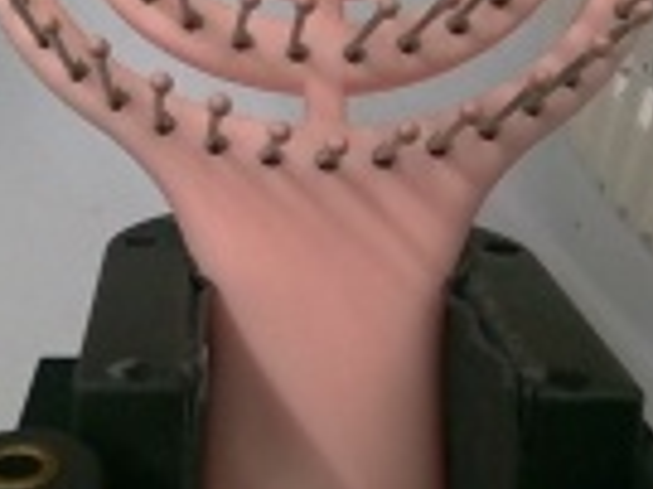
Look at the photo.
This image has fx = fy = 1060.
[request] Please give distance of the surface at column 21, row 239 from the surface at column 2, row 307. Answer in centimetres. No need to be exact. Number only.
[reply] 2
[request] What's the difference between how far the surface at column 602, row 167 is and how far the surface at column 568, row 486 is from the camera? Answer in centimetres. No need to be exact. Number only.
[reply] 15
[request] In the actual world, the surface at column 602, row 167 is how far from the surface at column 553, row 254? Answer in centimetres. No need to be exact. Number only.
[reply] 2
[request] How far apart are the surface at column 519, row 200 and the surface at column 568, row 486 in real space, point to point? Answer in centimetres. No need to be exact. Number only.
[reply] 16
